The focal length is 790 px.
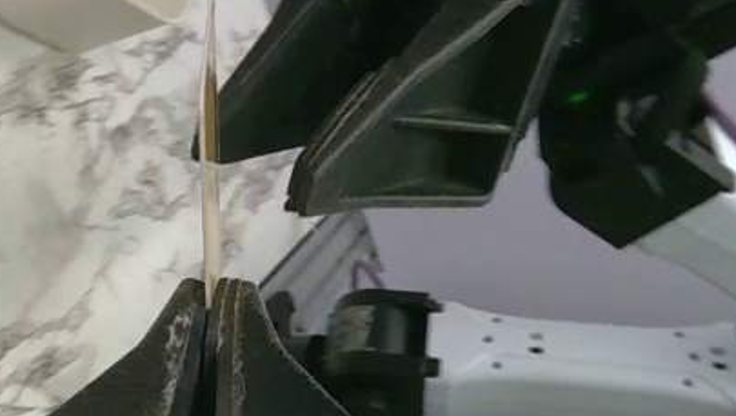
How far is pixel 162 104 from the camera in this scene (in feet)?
1.818

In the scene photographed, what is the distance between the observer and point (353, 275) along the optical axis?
81.8cm

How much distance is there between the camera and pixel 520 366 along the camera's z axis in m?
0.499

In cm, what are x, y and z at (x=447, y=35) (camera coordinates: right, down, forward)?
(2.0, -4.4, 20.5)

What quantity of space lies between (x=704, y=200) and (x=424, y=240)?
499 millimetres

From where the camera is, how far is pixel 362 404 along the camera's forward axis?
0.502 m

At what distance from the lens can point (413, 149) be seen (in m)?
0.223

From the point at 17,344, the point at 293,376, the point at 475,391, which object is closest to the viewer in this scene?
the point at 293,376

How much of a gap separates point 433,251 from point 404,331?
33.3 centimetres

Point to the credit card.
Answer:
(209, 142)

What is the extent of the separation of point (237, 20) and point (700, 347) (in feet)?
1.457

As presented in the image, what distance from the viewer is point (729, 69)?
699mm

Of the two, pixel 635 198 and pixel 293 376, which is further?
pixel 635 198

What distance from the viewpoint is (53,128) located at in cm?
44.2

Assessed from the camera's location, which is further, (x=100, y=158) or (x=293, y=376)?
(x=100, y=158)

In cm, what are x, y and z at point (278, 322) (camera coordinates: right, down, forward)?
(-7.4, 9.3, 63.9)

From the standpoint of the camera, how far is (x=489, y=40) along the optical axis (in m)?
0.233

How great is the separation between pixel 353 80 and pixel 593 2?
10.8 cm
